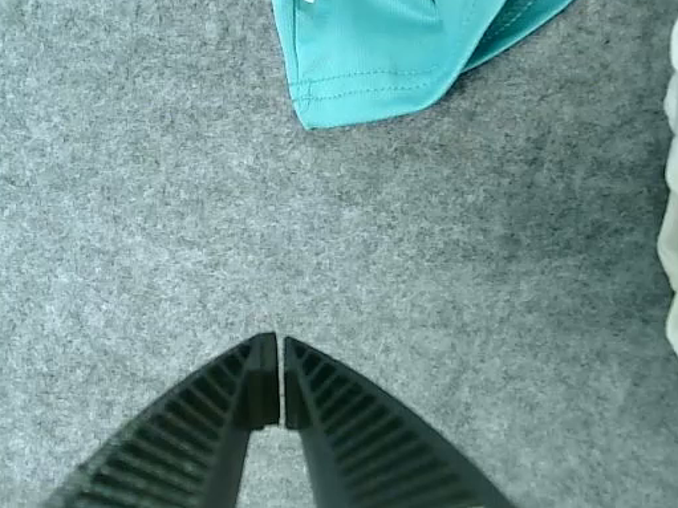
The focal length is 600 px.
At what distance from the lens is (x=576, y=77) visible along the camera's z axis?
0.707 ft

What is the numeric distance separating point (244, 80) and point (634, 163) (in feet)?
0.486

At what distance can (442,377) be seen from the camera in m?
0.226

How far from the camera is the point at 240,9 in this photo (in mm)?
240

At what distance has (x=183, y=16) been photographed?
245 millimetres

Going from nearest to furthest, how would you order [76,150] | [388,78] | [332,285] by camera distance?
[388,78], [332,285], [76,150]

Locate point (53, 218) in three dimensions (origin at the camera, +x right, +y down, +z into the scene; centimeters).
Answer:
(-12.6, -1.6, 25.9)

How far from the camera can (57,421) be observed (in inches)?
10.28

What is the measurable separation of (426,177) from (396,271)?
0.037 meters

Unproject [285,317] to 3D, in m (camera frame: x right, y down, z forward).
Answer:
(-0.021, 0.026, 0.239)

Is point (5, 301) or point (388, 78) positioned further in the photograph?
point (5, 301)

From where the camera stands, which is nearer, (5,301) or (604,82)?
(604,82)

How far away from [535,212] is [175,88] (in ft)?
0.497

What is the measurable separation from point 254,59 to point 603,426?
189mm

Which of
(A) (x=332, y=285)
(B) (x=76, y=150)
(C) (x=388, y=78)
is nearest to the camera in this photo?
(C) (x=388, y=78)

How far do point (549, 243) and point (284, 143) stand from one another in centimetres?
10.7

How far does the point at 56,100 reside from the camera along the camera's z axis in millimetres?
258

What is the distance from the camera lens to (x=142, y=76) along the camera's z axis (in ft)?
0.819

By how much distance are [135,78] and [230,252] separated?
8.5cm

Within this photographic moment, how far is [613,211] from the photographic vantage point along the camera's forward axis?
0.214 metres

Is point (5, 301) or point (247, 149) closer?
point (247, 149)

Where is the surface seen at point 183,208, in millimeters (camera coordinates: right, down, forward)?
(-65, -19, 247)

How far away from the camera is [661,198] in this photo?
21.1cm
